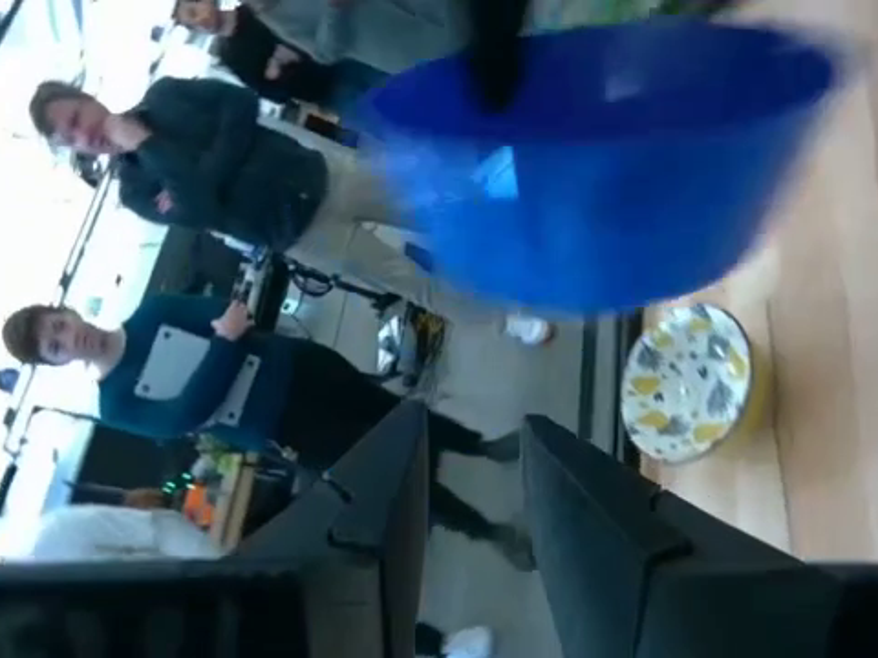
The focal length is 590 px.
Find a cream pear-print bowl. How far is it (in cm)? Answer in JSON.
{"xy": [690, 366], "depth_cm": 47.5}
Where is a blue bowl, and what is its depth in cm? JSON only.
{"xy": [588, 198], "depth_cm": 14.4}
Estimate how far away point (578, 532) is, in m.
0.078
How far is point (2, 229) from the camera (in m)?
3.384
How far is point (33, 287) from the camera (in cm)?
346.0
